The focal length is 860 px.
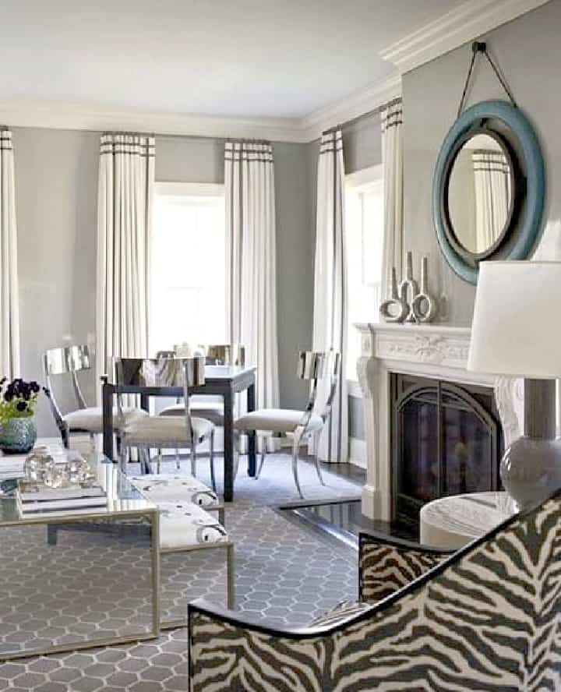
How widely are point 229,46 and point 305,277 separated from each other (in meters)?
2.66

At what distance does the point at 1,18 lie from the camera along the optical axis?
4398 millimetres

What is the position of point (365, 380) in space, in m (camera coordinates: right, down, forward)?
(0.50, 0.20, 5.09)

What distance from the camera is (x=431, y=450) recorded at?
467 centimetres

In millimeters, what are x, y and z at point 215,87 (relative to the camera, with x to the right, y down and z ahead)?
(-447, -1773, 5938)

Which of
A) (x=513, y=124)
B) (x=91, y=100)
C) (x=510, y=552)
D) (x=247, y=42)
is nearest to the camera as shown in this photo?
(x=510, y=552)

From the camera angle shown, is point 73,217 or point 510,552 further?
point 73,217

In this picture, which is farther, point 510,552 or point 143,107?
point 143,107

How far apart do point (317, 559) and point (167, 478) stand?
32.4 inches

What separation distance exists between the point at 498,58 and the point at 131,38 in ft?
6.54

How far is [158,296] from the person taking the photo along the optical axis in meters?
6.96

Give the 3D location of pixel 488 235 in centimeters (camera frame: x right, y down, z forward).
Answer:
(104, -55, 432)

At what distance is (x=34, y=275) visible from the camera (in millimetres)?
6562

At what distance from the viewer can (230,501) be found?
17.4 ft

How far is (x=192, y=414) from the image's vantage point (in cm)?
601

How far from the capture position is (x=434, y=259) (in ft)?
15.9

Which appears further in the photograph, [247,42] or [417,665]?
[247,42]

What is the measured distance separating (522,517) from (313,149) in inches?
232

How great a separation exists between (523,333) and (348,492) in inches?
137

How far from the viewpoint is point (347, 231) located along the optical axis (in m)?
6.56

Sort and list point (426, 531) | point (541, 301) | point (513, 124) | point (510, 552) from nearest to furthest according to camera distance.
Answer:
point (510, 552) < point (541, 301) < point (426, 531) < point (513, 124)

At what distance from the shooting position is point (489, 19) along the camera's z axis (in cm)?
423

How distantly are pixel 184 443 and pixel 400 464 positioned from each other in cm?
127
